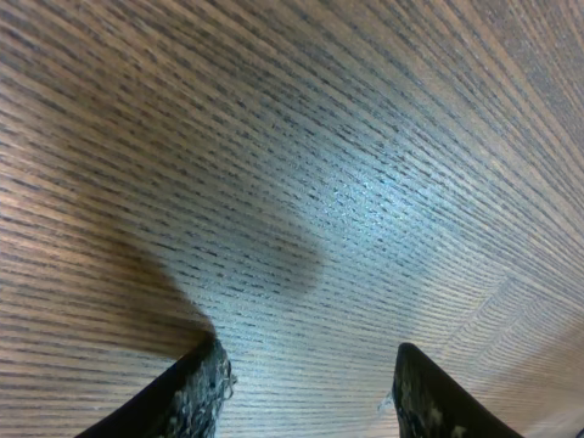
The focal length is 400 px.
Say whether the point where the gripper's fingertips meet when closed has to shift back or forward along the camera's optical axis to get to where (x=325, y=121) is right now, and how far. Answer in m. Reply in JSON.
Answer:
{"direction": "back", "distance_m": 0.018}

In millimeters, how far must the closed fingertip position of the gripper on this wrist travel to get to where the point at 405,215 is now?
44

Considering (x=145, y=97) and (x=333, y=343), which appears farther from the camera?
(x=333, y=343)

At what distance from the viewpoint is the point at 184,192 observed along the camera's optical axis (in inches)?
2.86

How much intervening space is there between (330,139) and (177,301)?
47 mm

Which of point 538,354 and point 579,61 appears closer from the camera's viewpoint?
point 579,61

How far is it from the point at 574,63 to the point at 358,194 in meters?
0.068

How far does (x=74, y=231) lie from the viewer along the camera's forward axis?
0.224ft

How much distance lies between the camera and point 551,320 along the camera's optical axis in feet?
0.631

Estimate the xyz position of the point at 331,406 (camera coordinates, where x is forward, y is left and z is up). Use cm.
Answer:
(14.0, -1.4, -6.7)

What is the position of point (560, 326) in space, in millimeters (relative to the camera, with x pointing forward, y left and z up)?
(203, -144, -58)

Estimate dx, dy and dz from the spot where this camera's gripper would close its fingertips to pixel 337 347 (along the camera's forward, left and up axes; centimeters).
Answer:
(2.6, -1.0, -0.5)

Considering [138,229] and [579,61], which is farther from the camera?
[579,61]

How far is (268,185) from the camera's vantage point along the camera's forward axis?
0.260ft

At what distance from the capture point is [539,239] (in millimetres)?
140

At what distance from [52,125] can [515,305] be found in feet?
0.568

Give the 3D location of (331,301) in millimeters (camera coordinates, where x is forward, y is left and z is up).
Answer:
(107, -11, -22)

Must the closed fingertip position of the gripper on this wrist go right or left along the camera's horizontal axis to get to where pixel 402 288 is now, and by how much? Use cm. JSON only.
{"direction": "right", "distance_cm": 2.9}

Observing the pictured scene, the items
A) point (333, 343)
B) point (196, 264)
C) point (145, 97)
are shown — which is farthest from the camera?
point (333, 343)

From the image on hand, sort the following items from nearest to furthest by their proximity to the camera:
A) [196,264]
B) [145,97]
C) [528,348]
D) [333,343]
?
[145,97]
[196,264]
[333,343]
[528,348]

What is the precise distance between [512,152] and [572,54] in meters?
0.027

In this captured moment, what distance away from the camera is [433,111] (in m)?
0.087

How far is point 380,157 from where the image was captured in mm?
87

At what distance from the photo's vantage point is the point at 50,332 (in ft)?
0.252

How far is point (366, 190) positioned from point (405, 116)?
0.018 meters

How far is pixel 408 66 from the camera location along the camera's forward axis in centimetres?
7.8
